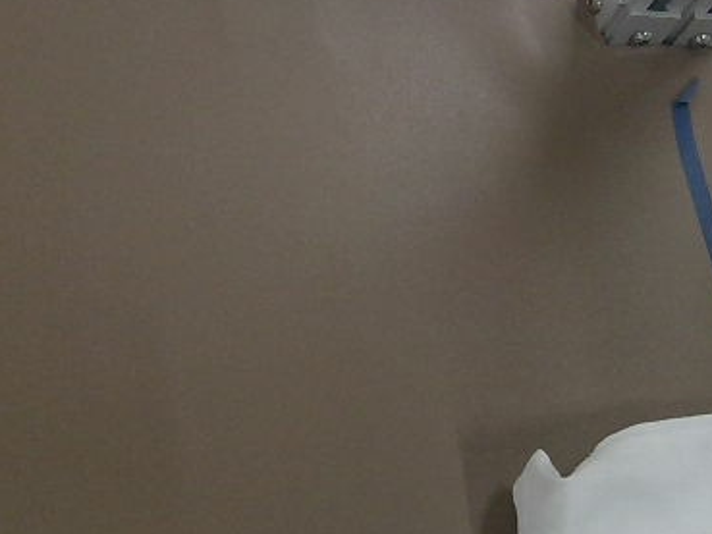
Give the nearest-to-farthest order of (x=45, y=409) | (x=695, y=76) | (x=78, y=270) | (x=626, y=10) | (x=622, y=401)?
1. (x=45, y=409)
2. (x=78, y=270)
3. (x=622, y=401)
4. (x=626, y=10)
5. (x=695, y=76)

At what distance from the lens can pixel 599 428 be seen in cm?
32.7

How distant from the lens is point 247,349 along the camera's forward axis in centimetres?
30.9

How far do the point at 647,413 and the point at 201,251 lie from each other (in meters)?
0.18

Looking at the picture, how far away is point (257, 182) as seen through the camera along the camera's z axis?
0.34 m

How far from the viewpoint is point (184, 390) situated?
11.77 inches

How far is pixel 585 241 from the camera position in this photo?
35.6cm

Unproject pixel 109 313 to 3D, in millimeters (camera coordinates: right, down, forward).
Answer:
(-80, 15, 304)

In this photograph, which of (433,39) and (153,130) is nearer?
(153,130)

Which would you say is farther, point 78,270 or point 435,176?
point 435,176

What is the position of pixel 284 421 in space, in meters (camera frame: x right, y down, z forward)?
(-0.023, 0.051, 0.301)

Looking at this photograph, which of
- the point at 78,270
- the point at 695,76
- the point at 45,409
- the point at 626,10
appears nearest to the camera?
the point at 45,409

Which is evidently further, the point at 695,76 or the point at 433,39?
the point at 695,76

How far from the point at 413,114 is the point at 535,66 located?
65 mm

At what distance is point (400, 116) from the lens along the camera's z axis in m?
0.36

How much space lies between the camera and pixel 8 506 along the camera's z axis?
0.900ft

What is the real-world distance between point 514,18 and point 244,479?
23.1 centimetres

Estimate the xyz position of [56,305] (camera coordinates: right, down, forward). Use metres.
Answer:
(-0.095, 0.012, 0.301)

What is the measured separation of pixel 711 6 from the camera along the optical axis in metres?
0.39

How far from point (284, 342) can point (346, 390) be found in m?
0.03

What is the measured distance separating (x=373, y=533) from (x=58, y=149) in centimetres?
16.9

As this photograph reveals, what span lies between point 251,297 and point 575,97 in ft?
0.56

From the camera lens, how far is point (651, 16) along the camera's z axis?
379 mm
